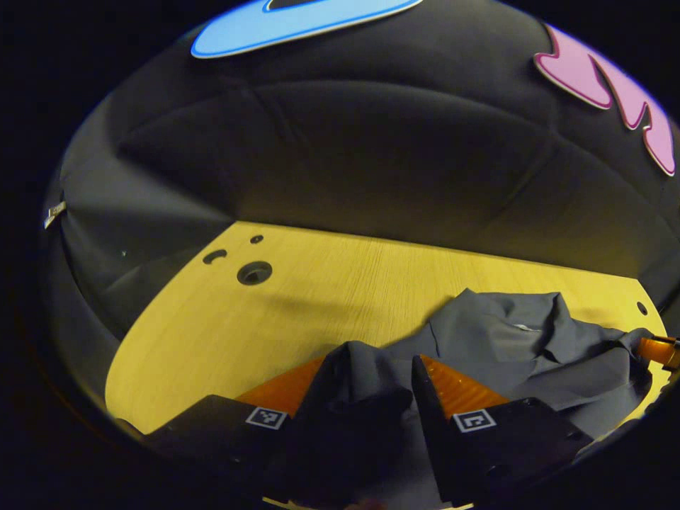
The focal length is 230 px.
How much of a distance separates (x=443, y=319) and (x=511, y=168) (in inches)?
8.55

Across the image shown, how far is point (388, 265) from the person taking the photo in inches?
12.31

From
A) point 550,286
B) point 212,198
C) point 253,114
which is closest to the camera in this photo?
point 253,114

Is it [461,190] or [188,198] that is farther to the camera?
[188,198]

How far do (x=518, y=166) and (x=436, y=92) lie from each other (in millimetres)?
133

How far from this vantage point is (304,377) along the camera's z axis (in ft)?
0.366

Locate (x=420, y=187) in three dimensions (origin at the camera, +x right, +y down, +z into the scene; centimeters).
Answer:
(9.6, -9.6, 25.4)

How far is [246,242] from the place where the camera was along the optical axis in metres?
0.373

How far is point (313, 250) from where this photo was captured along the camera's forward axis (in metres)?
0.346

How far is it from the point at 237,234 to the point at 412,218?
1.015ft

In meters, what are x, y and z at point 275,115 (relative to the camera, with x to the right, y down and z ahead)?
(-0.084, -0.184, 0.212)

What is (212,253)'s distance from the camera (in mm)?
356

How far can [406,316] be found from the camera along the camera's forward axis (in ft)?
0.792

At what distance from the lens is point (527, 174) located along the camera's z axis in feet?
0.598

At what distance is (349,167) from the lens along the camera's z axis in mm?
259

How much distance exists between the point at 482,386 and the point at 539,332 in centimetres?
21.5

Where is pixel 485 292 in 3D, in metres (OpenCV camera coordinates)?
(0.193, 0.058, 0.254)

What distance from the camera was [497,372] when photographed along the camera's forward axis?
159 mm

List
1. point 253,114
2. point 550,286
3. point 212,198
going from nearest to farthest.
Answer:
point 253,114 → point 550,286 → point 212,198

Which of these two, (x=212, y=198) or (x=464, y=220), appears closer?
(x=464, y=220)

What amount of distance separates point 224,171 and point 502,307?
18.07 inches

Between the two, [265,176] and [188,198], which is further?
[188,198]

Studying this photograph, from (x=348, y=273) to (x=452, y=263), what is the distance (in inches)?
6.20
